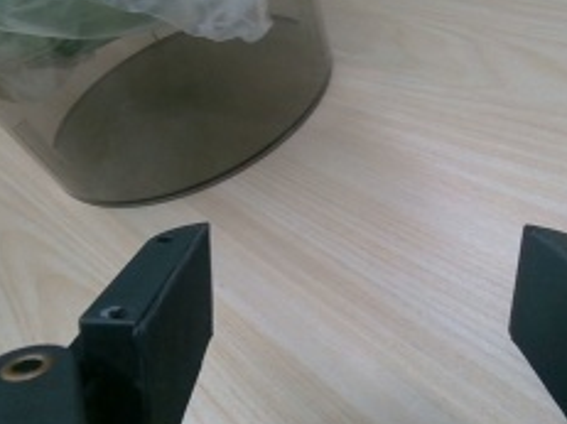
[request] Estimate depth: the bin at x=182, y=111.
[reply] Approx. 18.9 cm.
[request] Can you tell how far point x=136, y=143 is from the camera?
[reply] Approx. 19.4 cm.
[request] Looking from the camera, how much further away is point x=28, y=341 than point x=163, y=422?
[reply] Approx. 11.1 cm.
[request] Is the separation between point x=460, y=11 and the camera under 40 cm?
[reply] Yep.
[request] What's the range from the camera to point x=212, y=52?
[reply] Approx. 18.2 cm.
